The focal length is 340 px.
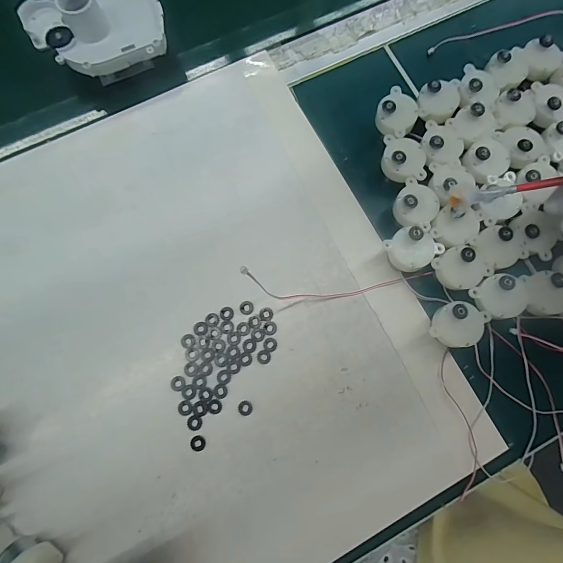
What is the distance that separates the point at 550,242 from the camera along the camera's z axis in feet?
0.809

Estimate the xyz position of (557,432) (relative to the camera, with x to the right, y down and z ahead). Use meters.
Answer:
(0.204, 0.112, 0.241)

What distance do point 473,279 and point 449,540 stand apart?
0.591 ft

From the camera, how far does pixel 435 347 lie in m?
0.257

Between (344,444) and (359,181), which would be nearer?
(344,444)

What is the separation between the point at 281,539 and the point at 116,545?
0.111 m

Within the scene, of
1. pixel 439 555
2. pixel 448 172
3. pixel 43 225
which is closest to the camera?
pixel 439 555

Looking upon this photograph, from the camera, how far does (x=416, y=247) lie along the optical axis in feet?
0.815

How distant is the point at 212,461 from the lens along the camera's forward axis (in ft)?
0.802

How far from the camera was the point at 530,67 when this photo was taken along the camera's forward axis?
0.907 feet

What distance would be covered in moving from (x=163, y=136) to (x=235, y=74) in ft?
0.278

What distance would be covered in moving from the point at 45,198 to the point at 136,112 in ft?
0.336

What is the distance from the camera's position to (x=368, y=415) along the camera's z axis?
0.810 feet

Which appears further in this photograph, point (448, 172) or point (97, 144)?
point (97, 144)

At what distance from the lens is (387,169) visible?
0.875ft

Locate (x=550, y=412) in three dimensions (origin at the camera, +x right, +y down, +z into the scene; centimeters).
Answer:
(19.9, 9.7, 24.3)

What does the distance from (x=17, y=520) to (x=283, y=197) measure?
29.7 cm

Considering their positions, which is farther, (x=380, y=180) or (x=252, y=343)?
(x=380, y=180)

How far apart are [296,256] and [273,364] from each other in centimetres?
8.6

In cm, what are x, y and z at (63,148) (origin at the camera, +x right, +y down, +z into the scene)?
(-18.1, -11.0, 30.0)

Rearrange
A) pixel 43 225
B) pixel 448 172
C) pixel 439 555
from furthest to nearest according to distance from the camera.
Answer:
pixel 43 225 → pixel 448 172 → pixel 439 555

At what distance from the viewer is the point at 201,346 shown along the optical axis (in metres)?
0.261

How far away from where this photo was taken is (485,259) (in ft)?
0.809
